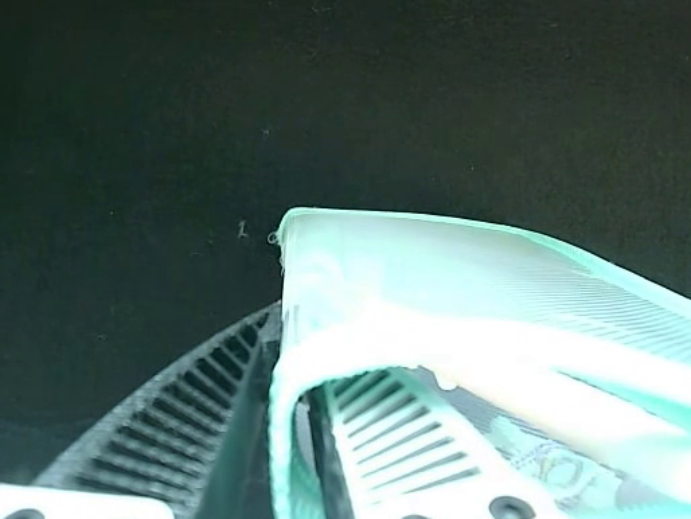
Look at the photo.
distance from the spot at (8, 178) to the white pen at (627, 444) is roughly 23.7 centimeters
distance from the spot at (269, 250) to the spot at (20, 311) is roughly 10.2 centimeters
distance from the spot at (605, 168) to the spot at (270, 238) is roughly 14.3 centimeters
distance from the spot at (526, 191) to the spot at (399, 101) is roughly 6.5 centimeters
